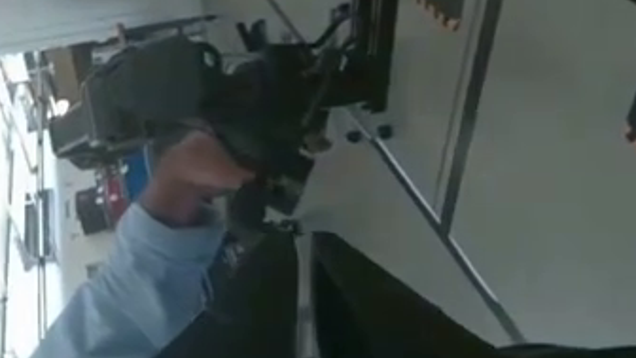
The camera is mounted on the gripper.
- Straight-line distance, the surface at [381, 313] to the surface at [231, 302]? (Unit: centimetres) A rough figure will do. Spell it out.
- Two centimetres
- Straight-line distance, the surface at [472, 302] to the surface at [383, 286]? (Unit: centimetres) A rough figure will do. Spell it out.
- Two hundred forty-two centimetres
- Straight-line distance, the surface at [379, 292] to the surface at [373, 357]? (Unit: centimetres) A rough figure will do. Spell it out.
- One centimetre
- Estimate the distance from the camera to the surface at [379, 292]. (Unit: centimetres) A rough figure will do. Spell it out.
- Eight centimetres
